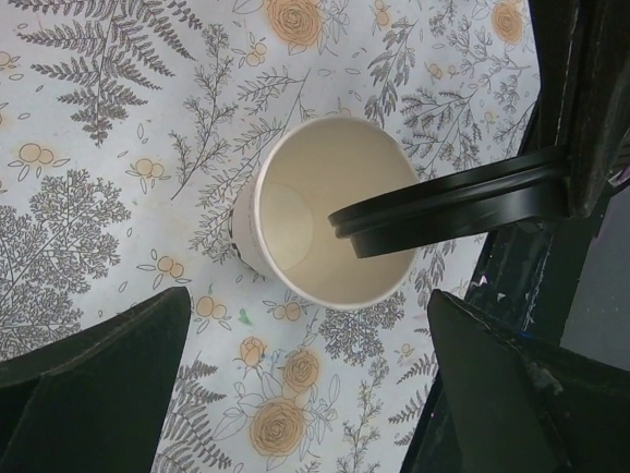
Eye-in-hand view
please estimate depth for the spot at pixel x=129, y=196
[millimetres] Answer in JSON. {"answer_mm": 257}
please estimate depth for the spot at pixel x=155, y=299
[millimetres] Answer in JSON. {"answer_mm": 129}
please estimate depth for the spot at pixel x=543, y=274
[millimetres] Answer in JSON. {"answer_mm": 409}
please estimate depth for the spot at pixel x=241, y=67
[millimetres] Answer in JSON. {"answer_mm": 292}
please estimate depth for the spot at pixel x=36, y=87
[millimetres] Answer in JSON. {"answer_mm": 240}
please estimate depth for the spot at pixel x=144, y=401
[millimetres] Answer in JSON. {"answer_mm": 109}
